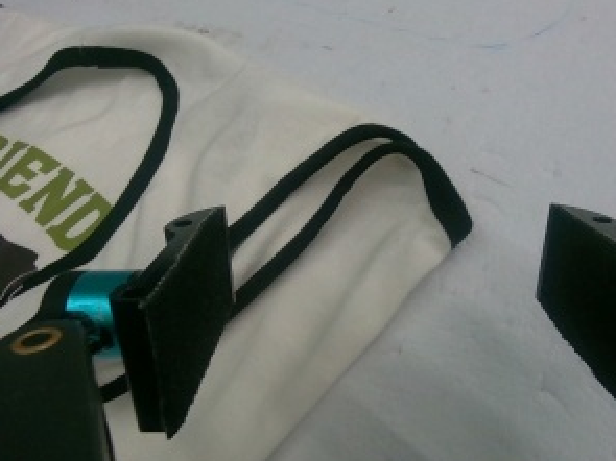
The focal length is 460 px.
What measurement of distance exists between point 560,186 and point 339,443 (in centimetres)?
10.6

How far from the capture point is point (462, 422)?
111 mm

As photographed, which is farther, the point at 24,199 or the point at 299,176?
the point at 24,199

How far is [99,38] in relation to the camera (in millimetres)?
260

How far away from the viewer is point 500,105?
170 millimetres

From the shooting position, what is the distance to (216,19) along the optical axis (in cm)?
25.5

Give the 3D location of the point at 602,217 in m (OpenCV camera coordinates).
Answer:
(0.057, -0.002, 0.083)

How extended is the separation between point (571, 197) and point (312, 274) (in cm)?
8.7

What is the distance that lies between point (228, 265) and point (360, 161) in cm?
7.6

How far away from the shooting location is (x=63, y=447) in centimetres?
4.6

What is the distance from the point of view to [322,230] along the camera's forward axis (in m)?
0.153

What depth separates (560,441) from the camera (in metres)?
0.104

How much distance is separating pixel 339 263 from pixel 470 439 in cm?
6.2

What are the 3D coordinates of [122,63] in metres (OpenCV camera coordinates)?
(-0.094, -0.085, 0.239)

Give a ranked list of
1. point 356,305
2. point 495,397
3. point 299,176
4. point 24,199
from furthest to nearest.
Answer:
point 24,199 > point 299,176 > point 356,305 > point 495,397

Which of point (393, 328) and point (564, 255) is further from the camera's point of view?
point (393, 328)

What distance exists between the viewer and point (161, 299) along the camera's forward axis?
71 mm

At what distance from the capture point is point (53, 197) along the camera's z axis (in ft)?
0.637

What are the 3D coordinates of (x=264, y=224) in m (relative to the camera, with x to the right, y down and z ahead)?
(-0.015, -0.002, 0.162)

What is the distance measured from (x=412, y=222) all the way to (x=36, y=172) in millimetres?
165

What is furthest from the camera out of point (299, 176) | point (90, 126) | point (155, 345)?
point (90, 126)

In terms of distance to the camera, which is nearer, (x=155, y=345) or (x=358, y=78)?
(x=155, y=345)

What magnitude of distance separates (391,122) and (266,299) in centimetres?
8.6
